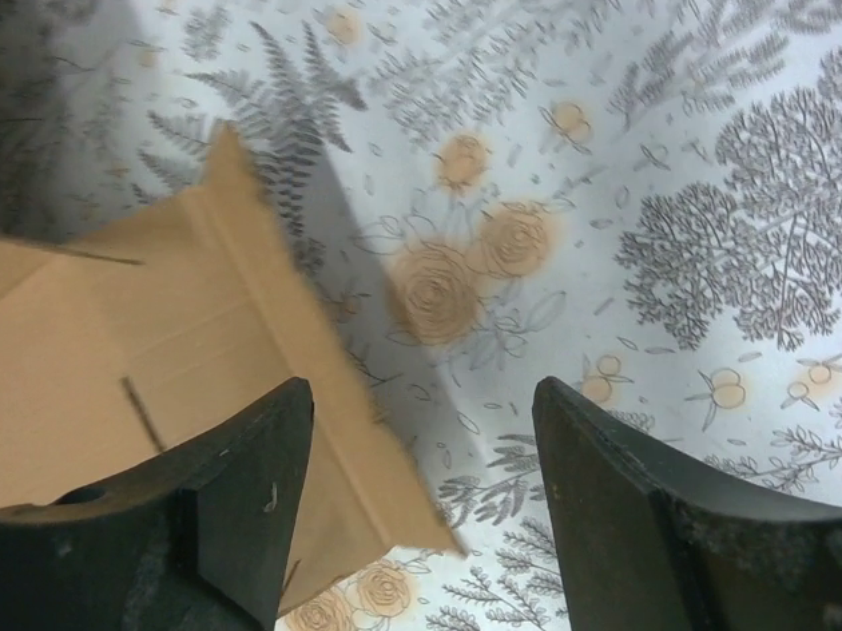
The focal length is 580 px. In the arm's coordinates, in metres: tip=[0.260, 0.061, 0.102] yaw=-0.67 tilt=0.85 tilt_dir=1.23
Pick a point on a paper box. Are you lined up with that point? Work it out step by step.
Paper box: pixel (118, 336)
Going straight down, the gripper lands at: (506, 344)
Offset right in the picture ≈ -0.156 m
Offset up in the picture ≈ 0.003 m
Picture right, in the arm's axes = (cos(yaw), sin(yaw)) = (cos(-0.67), sin(-0.67)) = (0.784, -0.621)
Picture up, in the arm's axes = (-sin(yaw), cos(yaw)) = (0.621, 0.784)
Move = offset right × picture right + offset up × picture up = -0.156 × (0.784, -0.621) + 0.003 × (0.621, 0.784) = (-0.120, 0.099) m
Target = tip + move = (0.260, 0.061) + (-0.120, 0.099) = (0.140, 0.160) m
Length of the move = √((-0.120)² + 0.099²) = 0.156 m
Lined up (within 0.02 m)? 0.156 ≥ 0.02, so no
